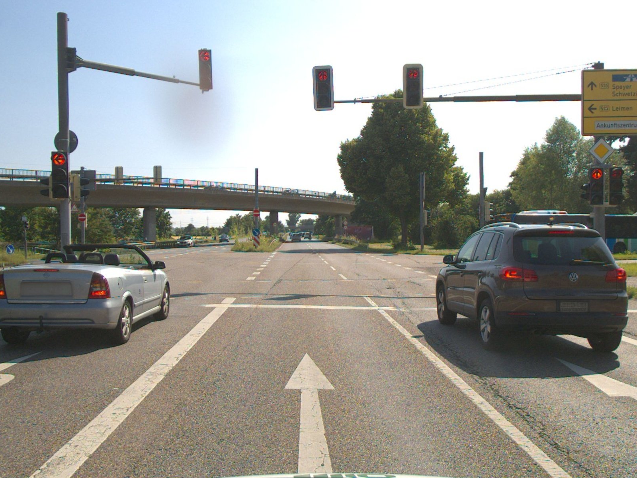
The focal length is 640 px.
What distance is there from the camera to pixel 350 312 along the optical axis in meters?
12.5

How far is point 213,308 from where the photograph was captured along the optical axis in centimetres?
1289

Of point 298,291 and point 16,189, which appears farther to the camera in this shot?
point 16,189

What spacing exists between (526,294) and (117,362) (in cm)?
508

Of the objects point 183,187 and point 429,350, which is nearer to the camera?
point 429,350

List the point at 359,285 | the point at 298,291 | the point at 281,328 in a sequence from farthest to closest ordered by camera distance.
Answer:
the point at 359,285, the point at 298,291, the point at 281,328

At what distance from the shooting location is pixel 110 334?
28.6 feet

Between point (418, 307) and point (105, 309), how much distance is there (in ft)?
24.0

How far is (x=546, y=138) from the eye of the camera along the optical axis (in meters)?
57.8

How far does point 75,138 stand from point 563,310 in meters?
13.1

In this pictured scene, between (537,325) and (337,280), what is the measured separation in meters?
13.3

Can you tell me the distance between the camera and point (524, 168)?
57.6m

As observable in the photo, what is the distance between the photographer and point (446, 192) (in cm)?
5938

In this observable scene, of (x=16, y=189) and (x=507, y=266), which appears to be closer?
(x=507, y=266)

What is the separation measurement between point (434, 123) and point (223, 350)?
56271mm

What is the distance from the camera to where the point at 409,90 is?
67.2ft

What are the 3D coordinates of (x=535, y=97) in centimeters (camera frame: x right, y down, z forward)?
(700, -435, 2078)

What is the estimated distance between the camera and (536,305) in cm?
808

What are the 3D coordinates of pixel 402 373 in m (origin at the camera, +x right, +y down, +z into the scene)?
(0.92, 1.41, 7.05)

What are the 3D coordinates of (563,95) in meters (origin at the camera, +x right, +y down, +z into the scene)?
(7.88, -4.38, 20.74)

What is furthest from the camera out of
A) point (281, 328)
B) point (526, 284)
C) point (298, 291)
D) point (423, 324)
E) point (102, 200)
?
point (102, 200)

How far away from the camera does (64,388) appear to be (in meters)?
6.27

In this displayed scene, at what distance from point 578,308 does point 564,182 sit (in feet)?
170
